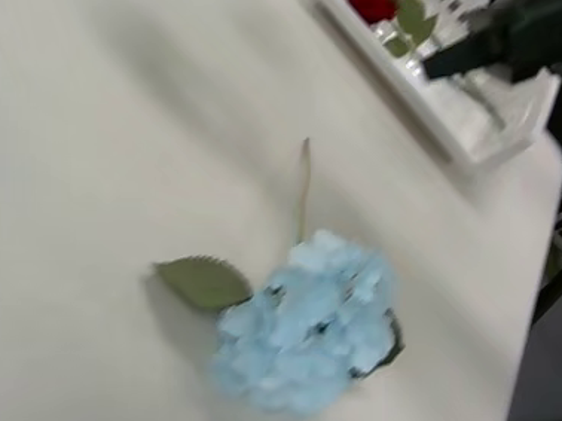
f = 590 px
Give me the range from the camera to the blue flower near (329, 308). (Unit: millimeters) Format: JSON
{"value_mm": 412}
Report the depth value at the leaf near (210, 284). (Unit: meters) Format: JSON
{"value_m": 0.473}
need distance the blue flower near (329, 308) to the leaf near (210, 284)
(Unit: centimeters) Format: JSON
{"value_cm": 10.8}
